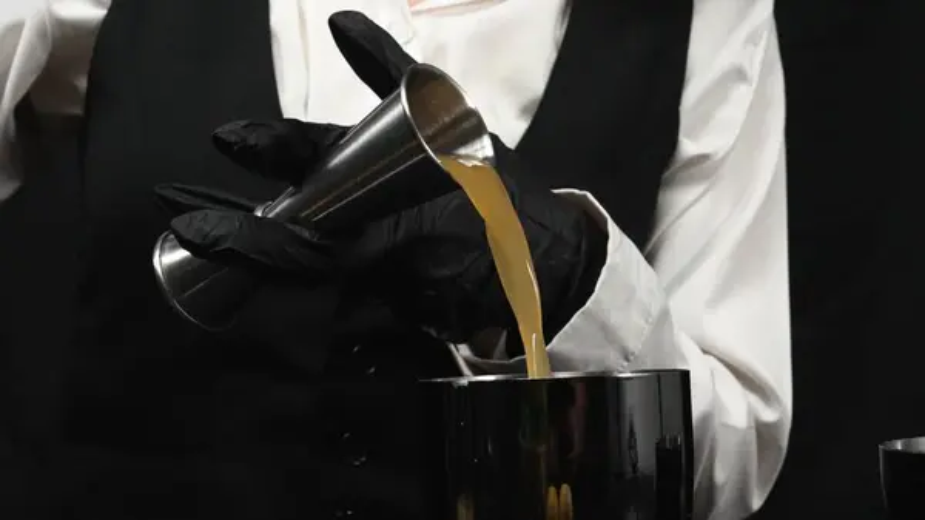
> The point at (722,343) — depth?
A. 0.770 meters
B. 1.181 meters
A
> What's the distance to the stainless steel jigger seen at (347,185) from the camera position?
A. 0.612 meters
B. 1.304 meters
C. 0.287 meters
A
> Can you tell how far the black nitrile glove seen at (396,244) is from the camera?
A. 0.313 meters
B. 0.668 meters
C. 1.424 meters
B
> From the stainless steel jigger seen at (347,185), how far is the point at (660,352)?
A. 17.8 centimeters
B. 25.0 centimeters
A
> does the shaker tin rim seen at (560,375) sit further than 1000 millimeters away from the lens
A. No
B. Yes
A
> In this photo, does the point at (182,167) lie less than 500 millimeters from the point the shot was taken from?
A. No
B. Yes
A
